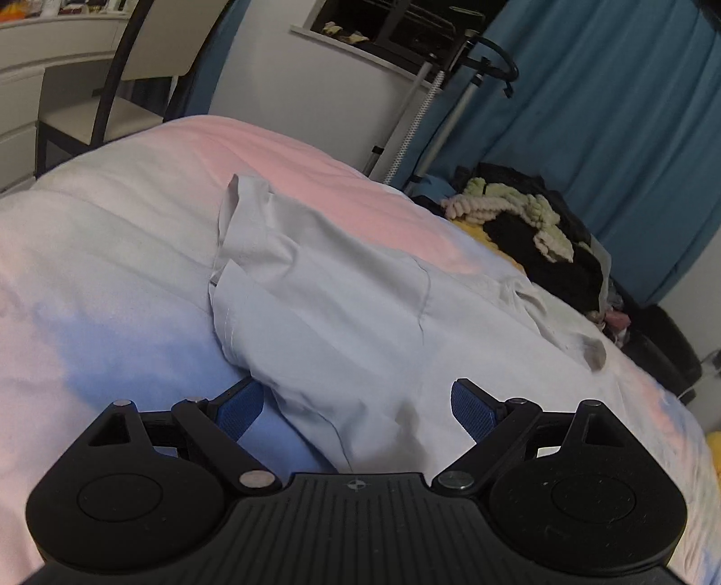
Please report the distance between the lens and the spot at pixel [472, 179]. The depth is 125.2 cm.
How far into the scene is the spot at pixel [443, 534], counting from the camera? The depth is 4.9 cm.
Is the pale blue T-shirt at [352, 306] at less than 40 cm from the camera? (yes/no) Yes
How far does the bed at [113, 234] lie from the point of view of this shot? 18.0 cm from the camera.
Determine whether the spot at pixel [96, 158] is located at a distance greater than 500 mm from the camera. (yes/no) No
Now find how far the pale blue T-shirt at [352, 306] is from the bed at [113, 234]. Roughly 17.4 cm in a straight line.
